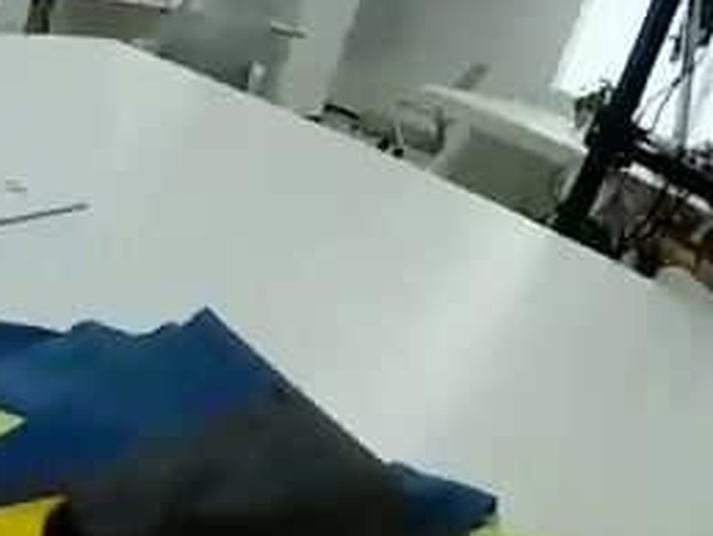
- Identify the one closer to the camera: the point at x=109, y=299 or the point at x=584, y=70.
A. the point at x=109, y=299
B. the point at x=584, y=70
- A.
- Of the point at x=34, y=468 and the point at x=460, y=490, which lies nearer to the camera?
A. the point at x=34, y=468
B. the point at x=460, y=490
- A.
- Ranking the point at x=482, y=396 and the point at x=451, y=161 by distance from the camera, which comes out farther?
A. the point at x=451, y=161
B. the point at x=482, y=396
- A.
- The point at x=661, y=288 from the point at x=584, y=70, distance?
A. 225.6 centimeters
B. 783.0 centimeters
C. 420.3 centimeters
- C.
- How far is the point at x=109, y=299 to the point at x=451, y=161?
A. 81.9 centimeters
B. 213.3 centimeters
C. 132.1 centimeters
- B.
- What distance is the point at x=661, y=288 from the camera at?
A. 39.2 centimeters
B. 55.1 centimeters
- B.
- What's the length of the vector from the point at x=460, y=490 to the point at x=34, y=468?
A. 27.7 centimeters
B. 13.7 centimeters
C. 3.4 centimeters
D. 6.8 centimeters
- B.
